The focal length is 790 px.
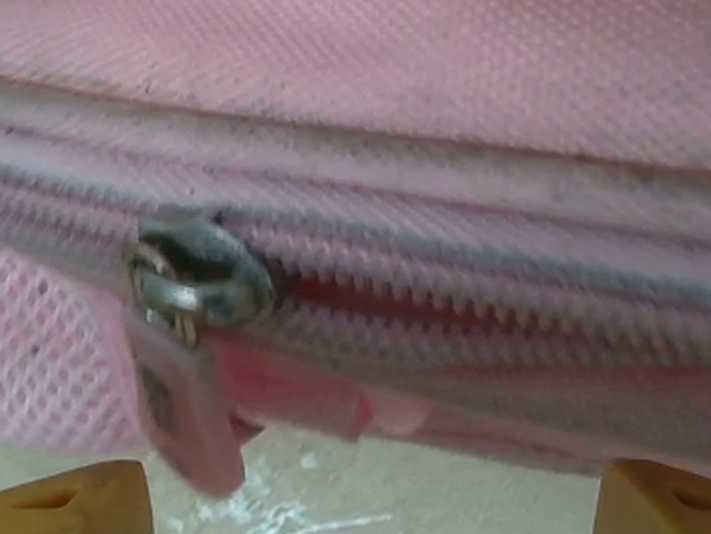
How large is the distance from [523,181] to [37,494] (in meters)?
0.060

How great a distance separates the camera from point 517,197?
0.225 ft

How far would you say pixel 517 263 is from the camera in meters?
0.069

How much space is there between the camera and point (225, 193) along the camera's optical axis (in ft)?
0.244

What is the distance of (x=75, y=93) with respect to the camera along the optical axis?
78 mm

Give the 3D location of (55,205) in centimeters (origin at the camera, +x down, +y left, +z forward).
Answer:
(-0.6, 3.0, 7.9)

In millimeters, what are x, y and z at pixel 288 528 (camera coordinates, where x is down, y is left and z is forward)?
(54, 14, 168)

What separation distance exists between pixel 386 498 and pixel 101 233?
0.102 m

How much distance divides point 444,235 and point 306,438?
0.349ft

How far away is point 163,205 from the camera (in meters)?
0.075

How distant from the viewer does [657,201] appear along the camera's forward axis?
0.217 ft

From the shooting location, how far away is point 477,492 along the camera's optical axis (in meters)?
0.156

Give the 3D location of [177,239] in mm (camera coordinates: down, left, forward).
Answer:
(-3, 17, 74)

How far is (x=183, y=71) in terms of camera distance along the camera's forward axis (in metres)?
0.076

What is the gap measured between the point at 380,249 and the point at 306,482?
0.107 meters

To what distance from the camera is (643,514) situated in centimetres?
8.1
